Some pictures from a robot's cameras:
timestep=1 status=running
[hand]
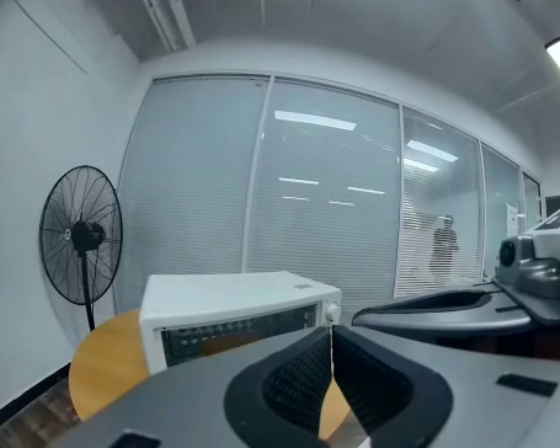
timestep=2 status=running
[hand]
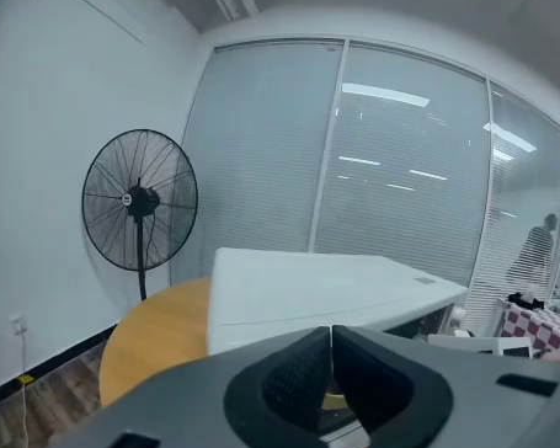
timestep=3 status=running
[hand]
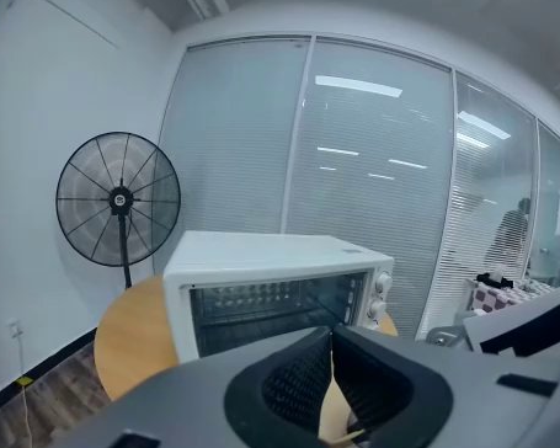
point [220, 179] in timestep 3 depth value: 123.0 centimetres
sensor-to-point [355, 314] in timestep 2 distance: 15.8 centimetres
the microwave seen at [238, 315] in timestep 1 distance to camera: 29.6 centimetres
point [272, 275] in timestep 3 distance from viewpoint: 25.4 centimetres
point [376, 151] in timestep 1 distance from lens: 119.0 centimetres
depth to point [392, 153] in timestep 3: 96.0 centimetres
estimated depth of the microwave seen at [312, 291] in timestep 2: 21.0 centimetres
